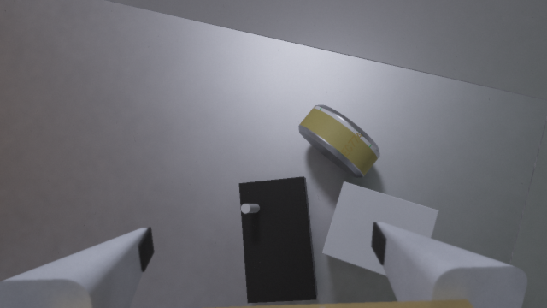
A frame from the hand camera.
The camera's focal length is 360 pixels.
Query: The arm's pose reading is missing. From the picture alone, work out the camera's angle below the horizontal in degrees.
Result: 77 degrees
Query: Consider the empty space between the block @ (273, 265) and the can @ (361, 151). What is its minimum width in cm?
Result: 3.3 centimetres
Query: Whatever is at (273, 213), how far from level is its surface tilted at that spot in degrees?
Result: 0 degrees
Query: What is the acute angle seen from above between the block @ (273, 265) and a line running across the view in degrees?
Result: 85 degrees
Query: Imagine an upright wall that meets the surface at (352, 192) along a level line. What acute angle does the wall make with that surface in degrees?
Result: 90 degrees
